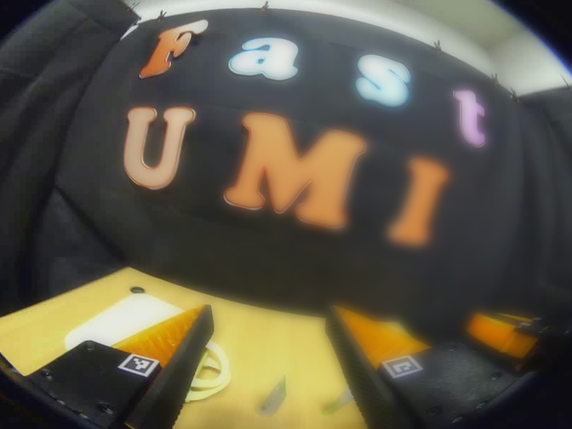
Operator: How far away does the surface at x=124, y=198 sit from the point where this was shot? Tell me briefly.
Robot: Maybe 767 mm.
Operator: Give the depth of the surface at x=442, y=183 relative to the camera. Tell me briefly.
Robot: 705 mm, roughly.
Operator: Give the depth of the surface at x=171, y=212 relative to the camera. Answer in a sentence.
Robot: Its depth is about 766 mm.
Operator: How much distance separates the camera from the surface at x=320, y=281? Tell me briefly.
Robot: About 792 mm.
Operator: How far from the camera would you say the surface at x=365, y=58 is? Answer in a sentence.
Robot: It's about 623 mm away.
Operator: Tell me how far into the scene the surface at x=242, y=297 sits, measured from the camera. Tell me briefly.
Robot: 820 mm, roughly.
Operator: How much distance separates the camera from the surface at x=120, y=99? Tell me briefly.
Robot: Roughly 687 mm.
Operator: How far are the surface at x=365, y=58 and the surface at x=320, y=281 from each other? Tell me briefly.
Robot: ~955 mm
